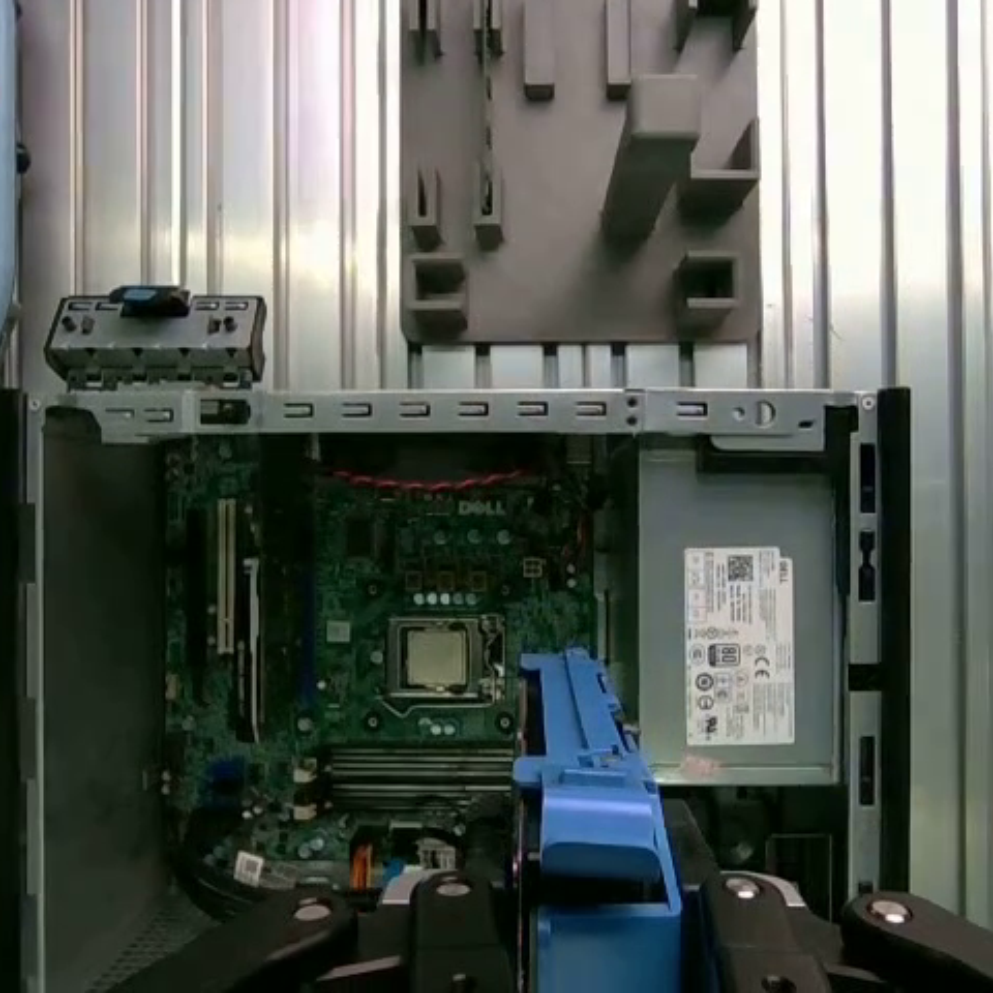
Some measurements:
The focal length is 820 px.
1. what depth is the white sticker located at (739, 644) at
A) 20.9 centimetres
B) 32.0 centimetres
B
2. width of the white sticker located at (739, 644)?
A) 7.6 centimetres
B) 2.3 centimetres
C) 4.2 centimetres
C
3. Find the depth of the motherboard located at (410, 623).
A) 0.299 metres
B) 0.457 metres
B
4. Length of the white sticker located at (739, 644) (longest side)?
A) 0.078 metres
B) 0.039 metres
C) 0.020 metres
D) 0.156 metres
A
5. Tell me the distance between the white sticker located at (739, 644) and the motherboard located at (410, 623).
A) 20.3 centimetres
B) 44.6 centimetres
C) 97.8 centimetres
A
